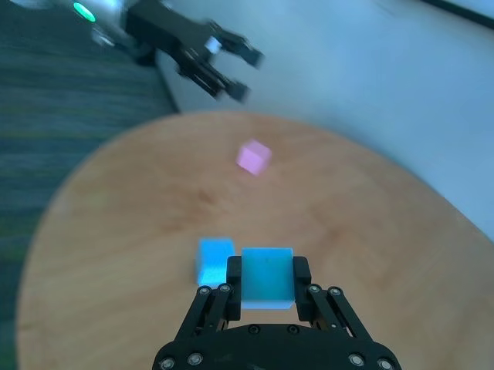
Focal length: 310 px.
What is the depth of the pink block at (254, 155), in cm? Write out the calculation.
Physical size ≈ 4.2 cm
Endpoints: (246, 170), (261, 144)
Apparent size = √((261 − 246)² + (170 − 144)²) = 30 px
Distance from the camera = focal length × physical size / apparent size = 310 × 4.2 / 30 = 43.4 cm
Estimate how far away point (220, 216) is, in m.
0.346
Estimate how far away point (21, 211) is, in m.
1.099
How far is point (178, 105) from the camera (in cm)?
187.1
